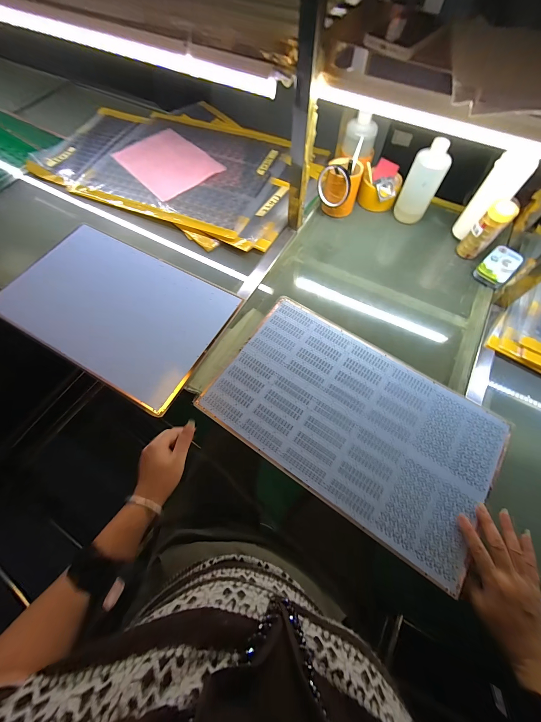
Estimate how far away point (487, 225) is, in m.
0.567
